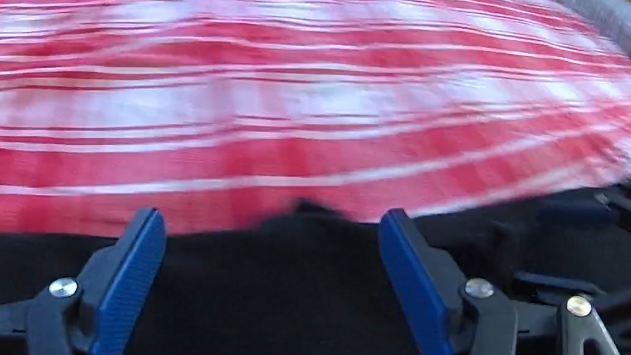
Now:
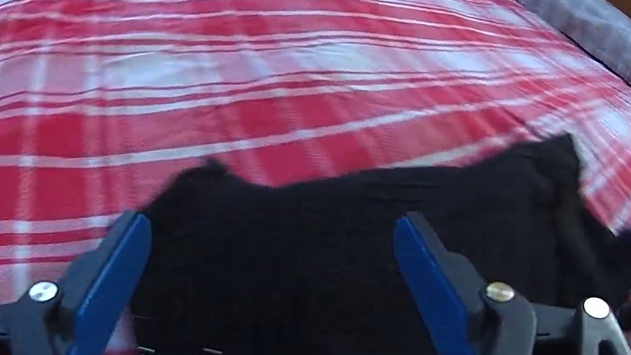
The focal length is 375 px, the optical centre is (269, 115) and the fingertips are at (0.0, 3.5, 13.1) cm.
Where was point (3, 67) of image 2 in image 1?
[208, 90]
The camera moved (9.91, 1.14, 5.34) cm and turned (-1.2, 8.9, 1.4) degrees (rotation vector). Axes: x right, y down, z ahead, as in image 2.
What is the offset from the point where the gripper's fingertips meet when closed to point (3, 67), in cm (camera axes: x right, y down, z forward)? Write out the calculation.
Same point in image 1: (208, 90)
Lens distortion: too large to triangulate
Depth by eye ≈ 22.4 cm
Right of the camera ≈ -19.6 cm
Down from the camera ≈ -3.5 cm
Offset = (right, down, depth) − fingertips = (-19.6, -3.5, 22.4) − (0.0, 3.5, 13.1) = (-19.6, -7.0, 9.3) cm
Would the fingertips close on that exact spot? no
